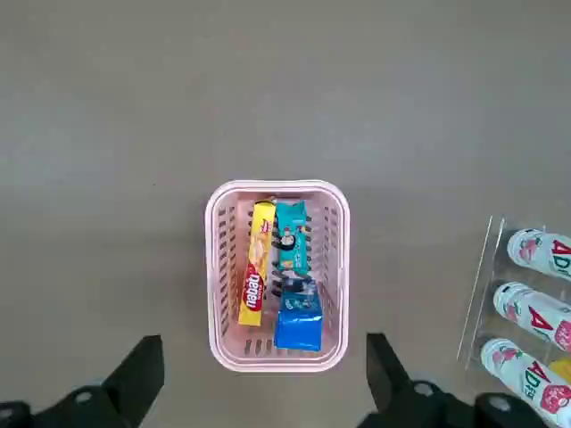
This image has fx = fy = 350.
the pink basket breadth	20 cm.
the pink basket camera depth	53 cm.
